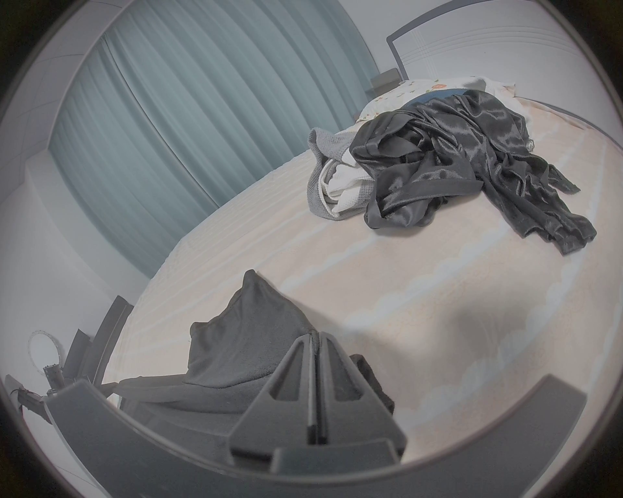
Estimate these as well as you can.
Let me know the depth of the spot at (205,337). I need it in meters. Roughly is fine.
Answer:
about 0.18 m
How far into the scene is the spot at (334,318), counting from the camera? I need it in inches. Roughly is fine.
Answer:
about 6 in
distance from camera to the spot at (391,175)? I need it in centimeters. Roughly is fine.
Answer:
about 15 cm
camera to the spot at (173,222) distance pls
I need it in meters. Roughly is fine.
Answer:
about 1.35 m
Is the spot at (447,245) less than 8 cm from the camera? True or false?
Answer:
false
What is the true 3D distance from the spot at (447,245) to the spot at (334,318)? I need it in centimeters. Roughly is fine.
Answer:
about 12 cm
